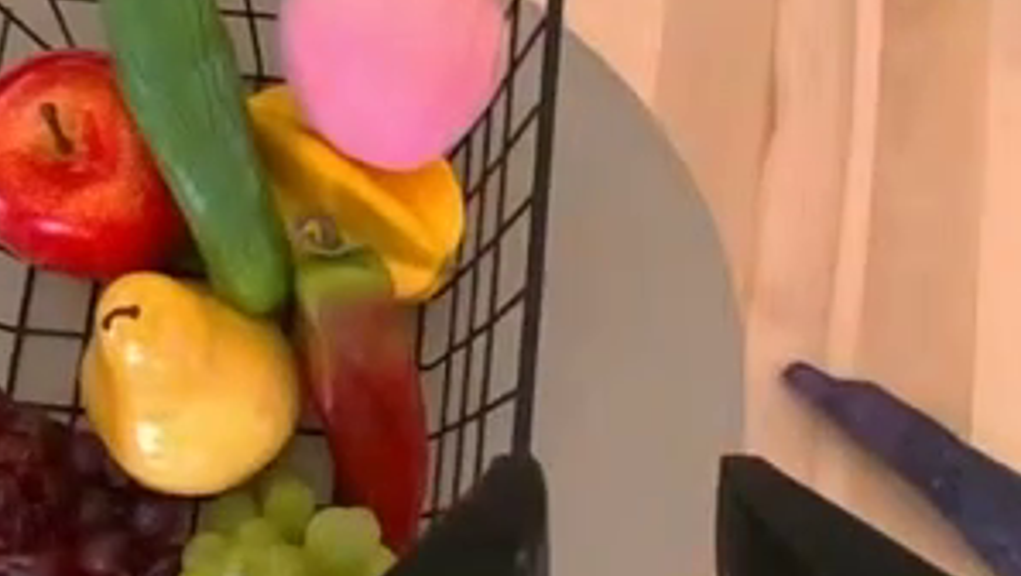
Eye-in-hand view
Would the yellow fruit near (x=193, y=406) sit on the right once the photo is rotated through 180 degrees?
yes

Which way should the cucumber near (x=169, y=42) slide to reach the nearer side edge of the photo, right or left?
left

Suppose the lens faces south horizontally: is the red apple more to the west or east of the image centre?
east

